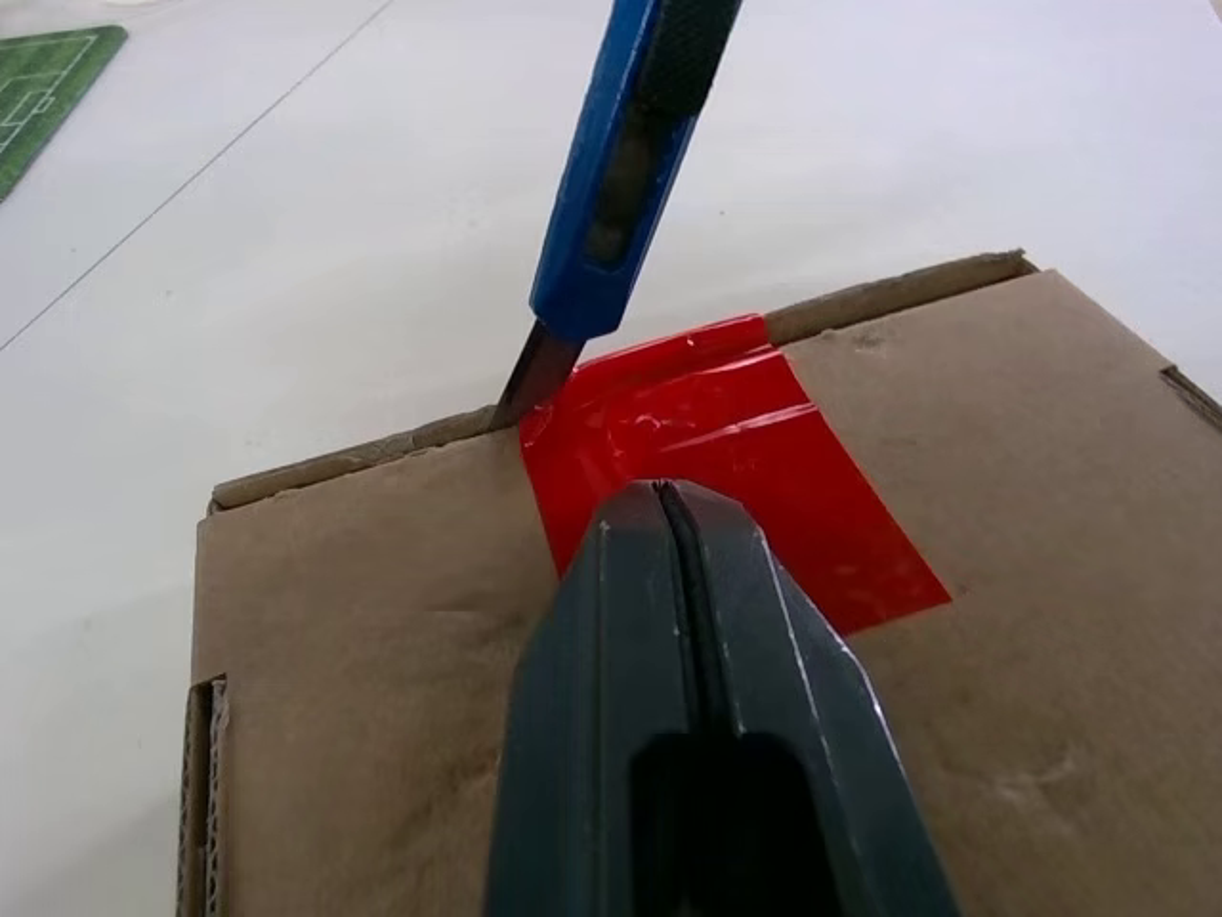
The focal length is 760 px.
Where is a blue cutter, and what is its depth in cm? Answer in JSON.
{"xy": [659, 56], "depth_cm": 8.0}
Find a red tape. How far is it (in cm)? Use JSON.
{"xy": [707, 405], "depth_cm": 11.9}
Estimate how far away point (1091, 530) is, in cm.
9.9
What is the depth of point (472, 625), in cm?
9.6
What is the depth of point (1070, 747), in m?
0.081
